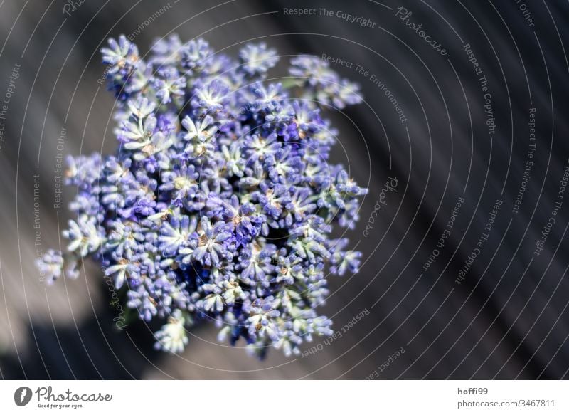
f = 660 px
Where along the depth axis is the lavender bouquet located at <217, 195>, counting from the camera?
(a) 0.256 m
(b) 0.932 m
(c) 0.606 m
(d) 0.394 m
(a) 0.256 m
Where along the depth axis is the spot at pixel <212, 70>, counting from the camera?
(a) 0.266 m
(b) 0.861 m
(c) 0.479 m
(a) 0.266 m
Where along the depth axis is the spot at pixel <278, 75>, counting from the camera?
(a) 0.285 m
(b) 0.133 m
(a) 0.285 m
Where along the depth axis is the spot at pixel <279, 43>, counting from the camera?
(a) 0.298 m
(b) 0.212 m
(a) 0.298 m
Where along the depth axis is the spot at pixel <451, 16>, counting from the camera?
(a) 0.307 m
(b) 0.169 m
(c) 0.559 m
(a) 0.307 m
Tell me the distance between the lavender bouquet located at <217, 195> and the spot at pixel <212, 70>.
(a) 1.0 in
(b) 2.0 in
(b) 2.0 in
